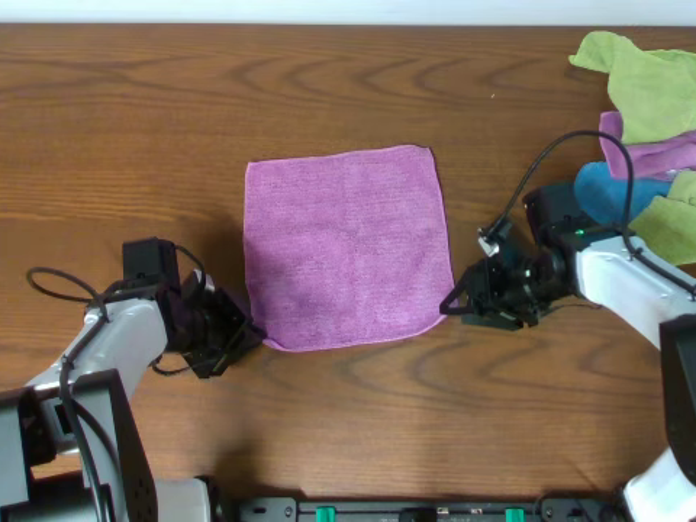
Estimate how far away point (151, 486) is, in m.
0.49
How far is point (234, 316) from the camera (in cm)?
80.8
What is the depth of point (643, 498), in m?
0.65
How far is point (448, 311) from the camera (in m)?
0.85
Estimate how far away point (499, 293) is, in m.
0.79
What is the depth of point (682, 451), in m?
0.50
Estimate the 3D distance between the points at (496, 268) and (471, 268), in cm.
3.2
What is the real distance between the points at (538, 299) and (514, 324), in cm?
6.0
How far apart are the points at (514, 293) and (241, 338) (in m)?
0.34
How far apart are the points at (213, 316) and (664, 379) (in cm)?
52.0
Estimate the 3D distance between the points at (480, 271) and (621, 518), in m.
0.31
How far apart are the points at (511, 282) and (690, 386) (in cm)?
34.2
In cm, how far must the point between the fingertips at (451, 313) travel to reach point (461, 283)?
5.9
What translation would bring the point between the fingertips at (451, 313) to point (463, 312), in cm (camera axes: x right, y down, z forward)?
1.0, -0.7, -6.1
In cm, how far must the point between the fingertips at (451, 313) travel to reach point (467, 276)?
7.3
